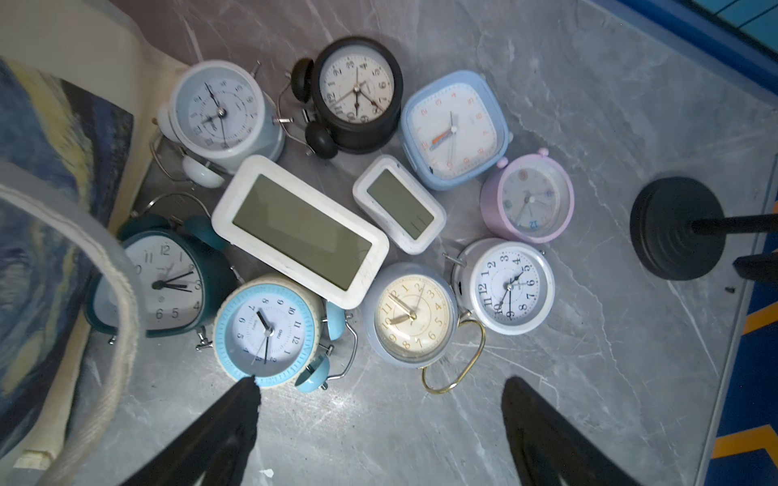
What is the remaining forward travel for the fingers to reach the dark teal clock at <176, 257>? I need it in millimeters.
It's 127 millimeters.
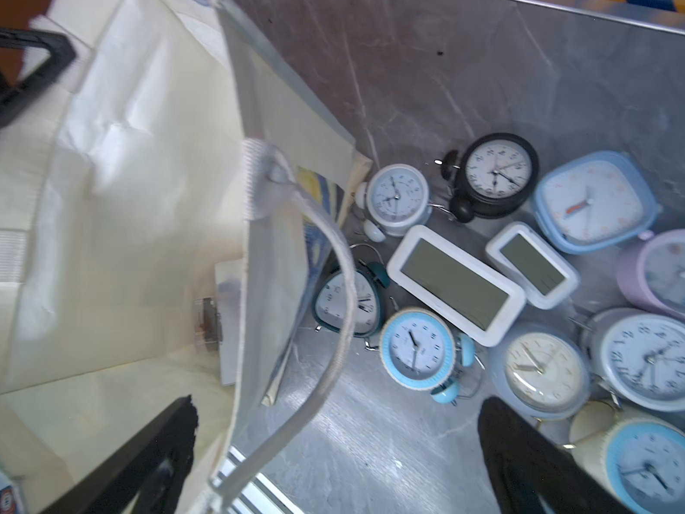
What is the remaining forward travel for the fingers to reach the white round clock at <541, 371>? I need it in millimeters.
It's 148 millimeters.
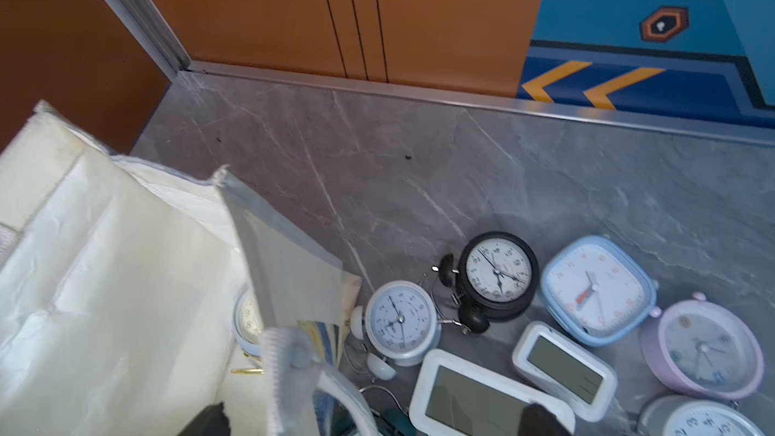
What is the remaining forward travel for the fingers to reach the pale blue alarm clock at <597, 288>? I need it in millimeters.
It's 247 millimeters.
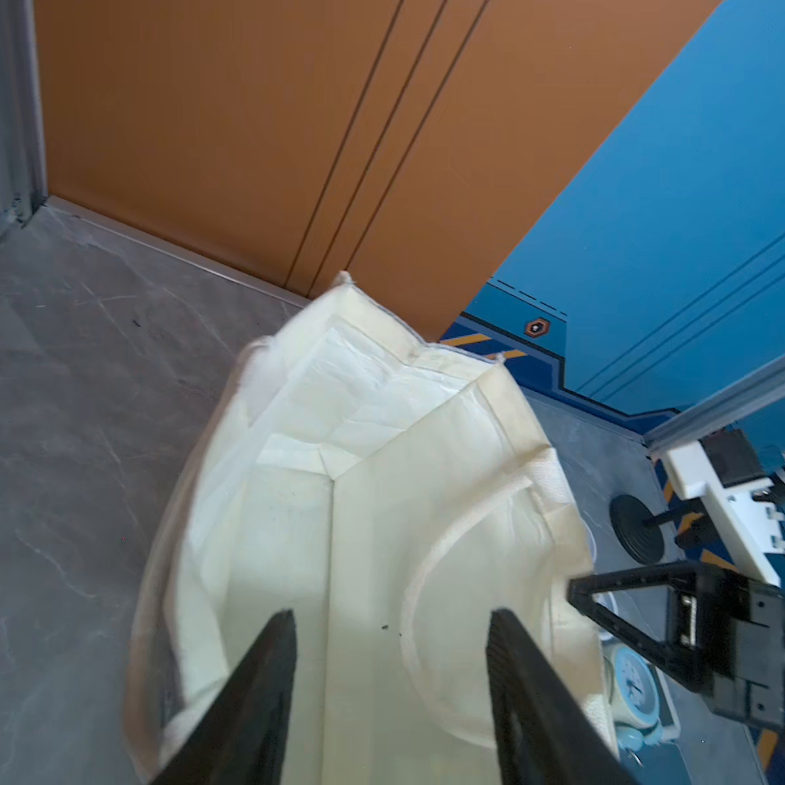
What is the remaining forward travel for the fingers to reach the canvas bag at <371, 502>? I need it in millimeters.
It's 289 millimeters.
